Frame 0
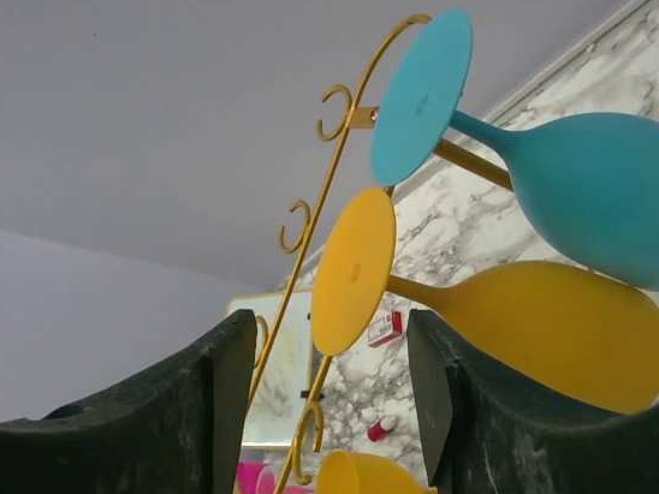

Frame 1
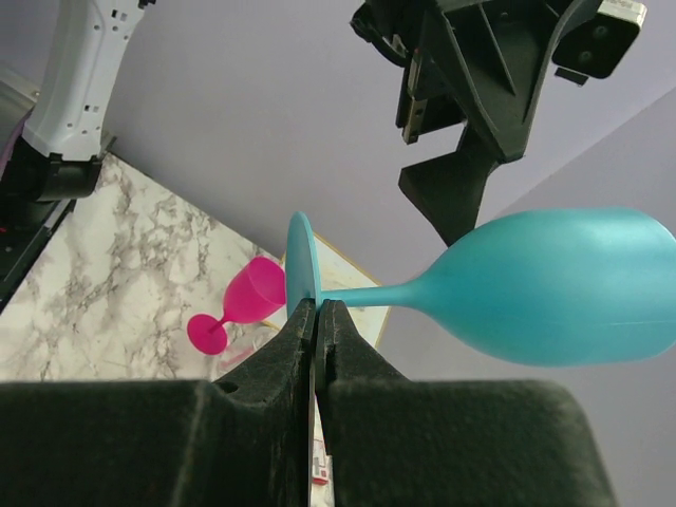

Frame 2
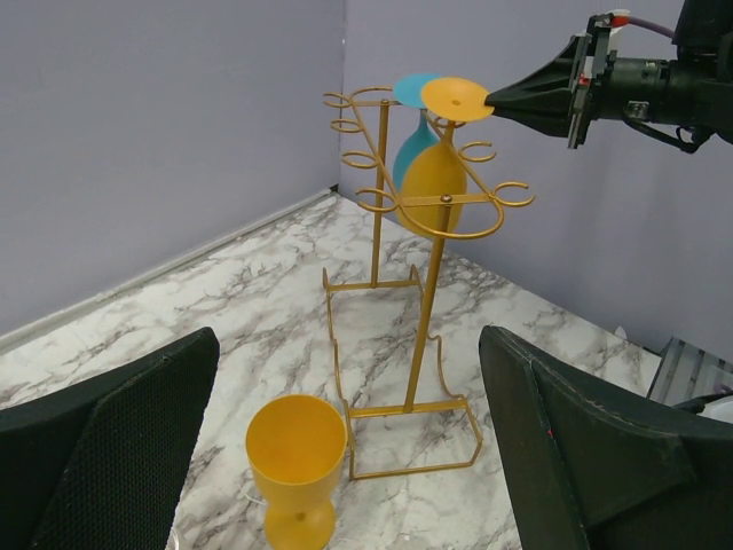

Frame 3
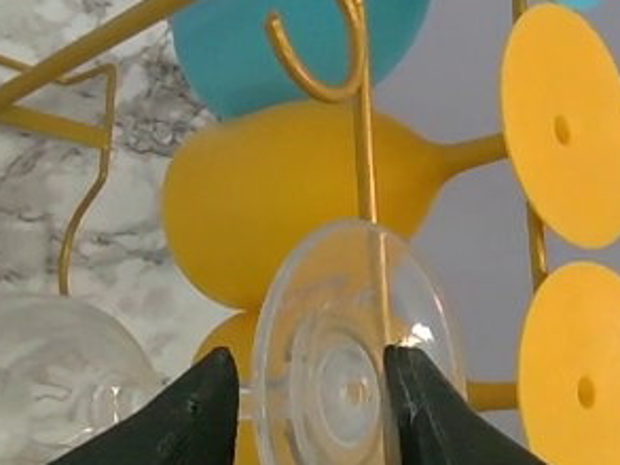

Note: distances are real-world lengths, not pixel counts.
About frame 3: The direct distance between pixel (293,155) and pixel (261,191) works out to 0.018m.
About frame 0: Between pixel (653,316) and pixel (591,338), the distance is 0.046m.
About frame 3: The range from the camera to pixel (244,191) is 0.315m.
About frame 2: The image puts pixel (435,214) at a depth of 0.381m.
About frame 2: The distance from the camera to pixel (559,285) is 0.820m.
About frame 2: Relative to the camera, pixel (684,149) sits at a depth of 0.405m.
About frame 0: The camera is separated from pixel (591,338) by 0.216m.
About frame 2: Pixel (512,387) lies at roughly 0.117m from the camera.
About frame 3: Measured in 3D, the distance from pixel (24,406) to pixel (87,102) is 0.352m.
